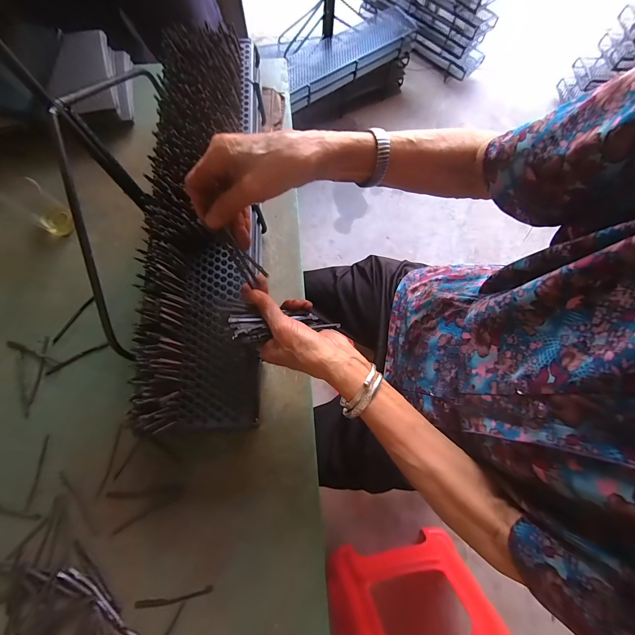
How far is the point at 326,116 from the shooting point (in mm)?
1364

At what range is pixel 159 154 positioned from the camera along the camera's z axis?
409 mm

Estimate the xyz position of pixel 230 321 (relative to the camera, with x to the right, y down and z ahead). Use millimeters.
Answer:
(-94, 5, 317)

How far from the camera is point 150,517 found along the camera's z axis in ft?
1.292

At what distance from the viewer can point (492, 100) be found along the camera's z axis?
4.901 ft

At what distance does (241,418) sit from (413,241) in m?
1.078

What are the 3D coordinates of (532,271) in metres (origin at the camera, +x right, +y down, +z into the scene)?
(0.222, -0.047, 0.304)

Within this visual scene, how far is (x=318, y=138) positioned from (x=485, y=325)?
24.6 centimetres

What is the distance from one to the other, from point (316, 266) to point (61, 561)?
0.960 metres

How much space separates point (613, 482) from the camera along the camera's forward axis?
179 mm

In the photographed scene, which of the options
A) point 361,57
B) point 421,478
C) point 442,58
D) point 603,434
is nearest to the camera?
point 603,434

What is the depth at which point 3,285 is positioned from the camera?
0.470 m

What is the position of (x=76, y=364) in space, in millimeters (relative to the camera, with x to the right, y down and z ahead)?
(-359, 70, 438)

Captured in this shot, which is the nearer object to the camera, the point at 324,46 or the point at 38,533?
the point at 38,533

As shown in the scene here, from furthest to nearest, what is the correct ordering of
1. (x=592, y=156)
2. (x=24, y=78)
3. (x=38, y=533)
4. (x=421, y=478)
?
1. (x=24, y=78)
2. (x=38, y=533)
3. (x=421, y=478)
4. (x=592, y=156)

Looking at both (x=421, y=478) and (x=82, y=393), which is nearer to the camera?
(x=421, y=478)

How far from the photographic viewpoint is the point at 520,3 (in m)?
1.192

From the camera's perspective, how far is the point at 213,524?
1.322 ft

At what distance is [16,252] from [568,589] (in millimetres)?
784

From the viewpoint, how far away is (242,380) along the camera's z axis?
1.230 ft

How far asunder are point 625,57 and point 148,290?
201.4 centimetres

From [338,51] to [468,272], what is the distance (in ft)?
4.189
